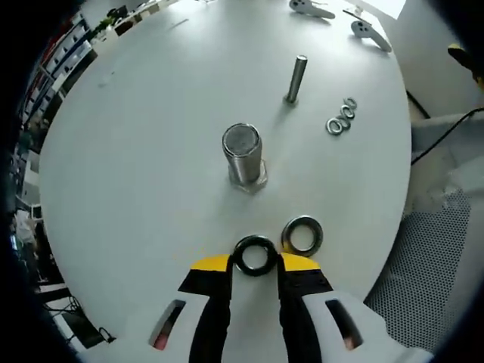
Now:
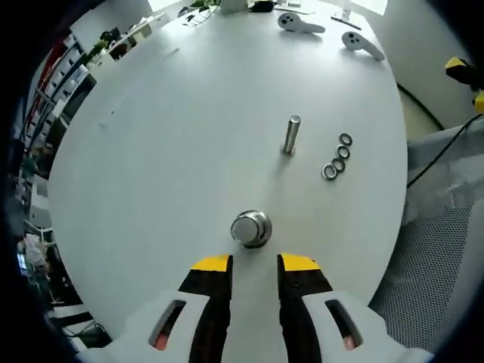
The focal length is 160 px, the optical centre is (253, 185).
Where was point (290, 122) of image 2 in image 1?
[297, 59]
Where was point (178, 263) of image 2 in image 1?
[156, 216]
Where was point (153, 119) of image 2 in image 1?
[154, 75]
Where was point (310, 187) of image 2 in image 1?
[314, 138]
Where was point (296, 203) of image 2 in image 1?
[299, 152]
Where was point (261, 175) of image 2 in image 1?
[261, 121]
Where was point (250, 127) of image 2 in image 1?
[253, 80]
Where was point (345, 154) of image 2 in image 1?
[350, 114]
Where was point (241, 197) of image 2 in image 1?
hidden
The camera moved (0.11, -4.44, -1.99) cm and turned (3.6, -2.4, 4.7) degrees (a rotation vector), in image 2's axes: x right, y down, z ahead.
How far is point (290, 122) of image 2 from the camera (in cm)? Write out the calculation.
In image 1: (297, 59)
Lens distortion: too large to triangulate
Depth by eye ≈ 11.9 cm
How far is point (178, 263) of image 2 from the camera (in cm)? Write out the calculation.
In image 1: (156, 216)
Lens distortion: too large to triangulate
Depth by eye ≈ 15.5 cm
